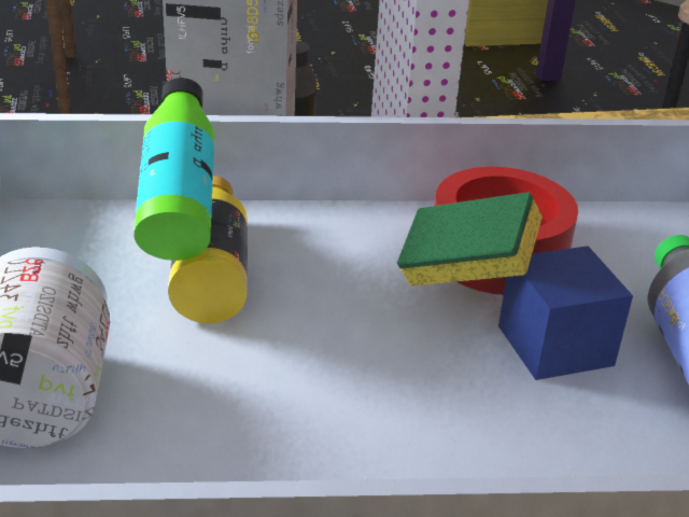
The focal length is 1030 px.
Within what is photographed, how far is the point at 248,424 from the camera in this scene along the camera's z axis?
62.8cm

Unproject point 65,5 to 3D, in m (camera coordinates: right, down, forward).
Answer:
(-0.725, -0.656, 2.652)

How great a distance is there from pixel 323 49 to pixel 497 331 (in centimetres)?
224.1

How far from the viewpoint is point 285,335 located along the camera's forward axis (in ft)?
2.302

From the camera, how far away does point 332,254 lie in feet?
2.578

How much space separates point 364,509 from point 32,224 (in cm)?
42.3

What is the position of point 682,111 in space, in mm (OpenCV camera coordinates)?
(338, -147, 1034)

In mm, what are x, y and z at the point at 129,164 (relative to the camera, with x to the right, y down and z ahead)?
(-172, -75, 819)

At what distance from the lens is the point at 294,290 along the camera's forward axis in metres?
0.745

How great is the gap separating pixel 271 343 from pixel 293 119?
20.5 centimetres

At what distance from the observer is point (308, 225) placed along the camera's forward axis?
0.818m

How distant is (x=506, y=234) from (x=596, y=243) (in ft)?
0.577

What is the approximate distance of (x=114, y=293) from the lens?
731 mm

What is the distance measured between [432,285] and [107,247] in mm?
248

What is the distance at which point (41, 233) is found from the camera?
0.790 m

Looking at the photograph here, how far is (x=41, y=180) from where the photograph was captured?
0.821 metres

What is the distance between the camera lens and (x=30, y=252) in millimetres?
623
